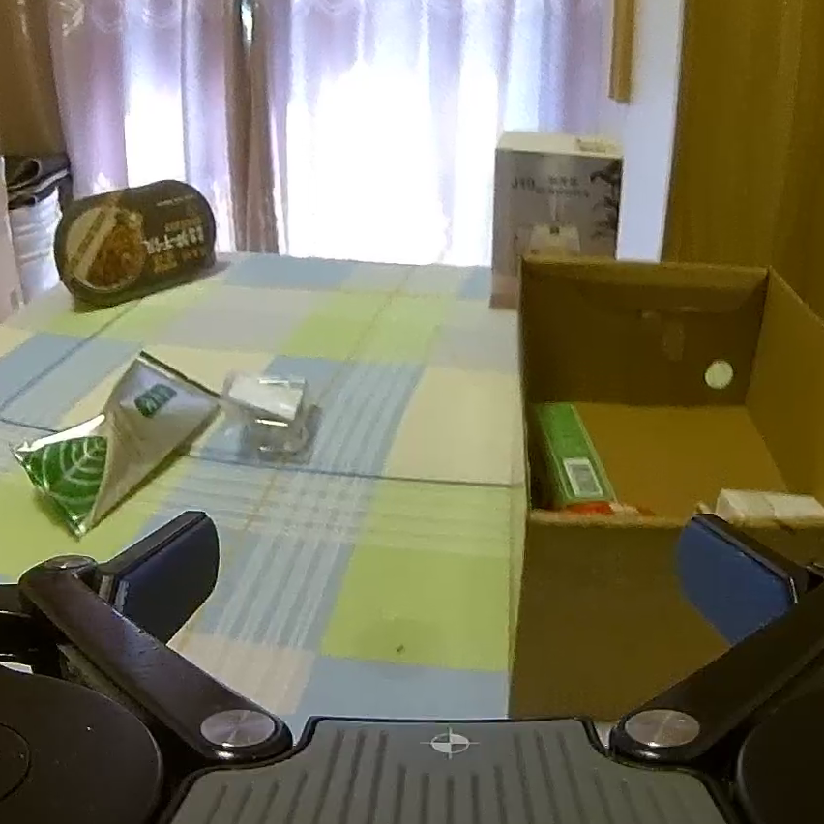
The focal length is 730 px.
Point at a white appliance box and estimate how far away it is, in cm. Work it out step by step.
Location: (558, 205)
Endpoints: (492, 218), (618, 223)
Size in pixels = sqrt((618 - 492)**2 + (223 - 218)**2) = 126 px
Real size ~ 13.0 cm
Distance = focal length * real size / size in pixels = 730 * 13.0 / 126 = 75.3 cm
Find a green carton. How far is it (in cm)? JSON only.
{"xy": [573, 456], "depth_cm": 43.4}
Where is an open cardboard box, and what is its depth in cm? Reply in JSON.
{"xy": [742, 442], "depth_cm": 55.1}
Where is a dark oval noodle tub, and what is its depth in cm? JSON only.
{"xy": [137, 244], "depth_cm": 78.9}
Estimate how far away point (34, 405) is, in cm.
58.0
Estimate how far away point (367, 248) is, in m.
1.769
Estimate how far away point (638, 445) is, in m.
0.551
